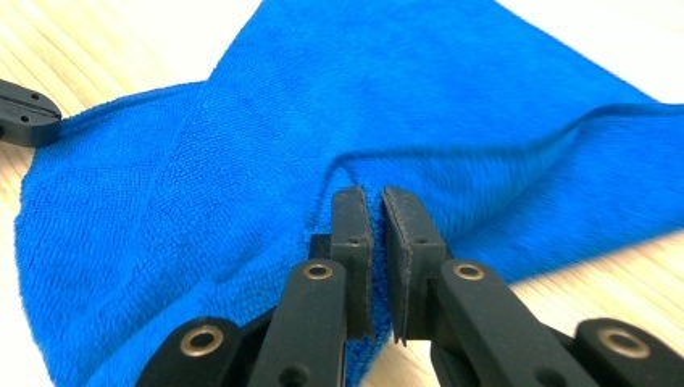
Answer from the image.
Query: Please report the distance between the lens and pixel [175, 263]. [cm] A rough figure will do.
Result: roughly 11 centimetres
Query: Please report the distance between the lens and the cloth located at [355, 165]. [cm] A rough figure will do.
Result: roughly 15 centimetres
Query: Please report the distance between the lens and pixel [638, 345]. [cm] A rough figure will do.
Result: roughly 5 centimetres
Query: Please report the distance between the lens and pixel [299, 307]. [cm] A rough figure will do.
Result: roughly 6 centimetres
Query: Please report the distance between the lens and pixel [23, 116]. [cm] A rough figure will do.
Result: roughly 16 centimetres
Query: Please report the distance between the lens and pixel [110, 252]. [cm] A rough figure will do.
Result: roughly 13 centimetres
